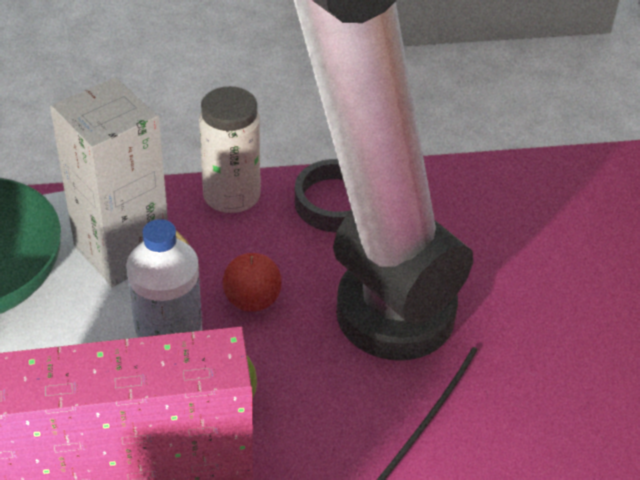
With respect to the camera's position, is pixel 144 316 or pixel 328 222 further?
pixel 328 222

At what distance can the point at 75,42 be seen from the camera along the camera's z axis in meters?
2.76

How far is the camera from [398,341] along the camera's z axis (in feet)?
3.76

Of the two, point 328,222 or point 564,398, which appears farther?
point 328,222

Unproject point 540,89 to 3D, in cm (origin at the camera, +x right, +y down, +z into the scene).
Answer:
(50.2, -34.3, 269.8)

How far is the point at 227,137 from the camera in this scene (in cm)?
121.7

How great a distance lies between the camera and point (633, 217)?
4.330 feet

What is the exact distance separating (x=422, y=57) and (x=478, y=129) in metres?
0.27

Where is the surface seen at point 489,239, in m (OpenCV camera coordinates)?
(0.185, -0.001, 1.289)

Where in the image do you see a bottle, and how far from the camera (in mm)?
(164, 283), 1088 mm

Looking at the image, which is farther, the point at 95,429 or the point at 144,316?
the point at 144,316

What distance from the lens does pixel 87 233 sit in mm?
1204

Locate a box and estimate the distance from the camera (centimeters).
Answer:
(109, 173), 111.6 centimeters

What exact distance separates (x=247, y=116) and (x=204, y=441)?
0.38 m

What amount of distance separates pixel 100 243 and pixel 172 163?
1316 millimetres

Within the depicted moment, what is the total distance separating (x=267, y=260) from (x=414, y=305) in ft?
0.55

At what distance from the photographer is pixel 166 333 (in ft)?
3.72

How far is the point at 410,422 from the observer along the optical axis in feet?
3.67

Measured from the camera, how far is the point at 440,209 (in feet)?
4.33
